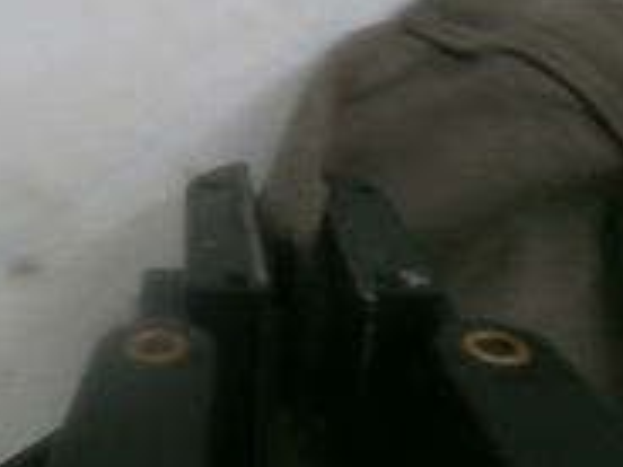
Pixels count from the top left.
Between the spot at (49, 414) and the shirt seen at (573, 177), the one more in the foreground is the spot at (49, 414).
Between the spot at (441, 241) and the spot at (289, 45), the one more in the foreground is the spot at (441, 241).
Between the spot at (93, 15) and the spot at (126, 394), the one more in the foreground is the spot at (126, 394).
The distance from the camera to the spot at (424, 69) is 14 centimetres.
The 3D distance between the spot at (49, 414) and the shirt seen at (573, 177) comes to 10 centimetres.
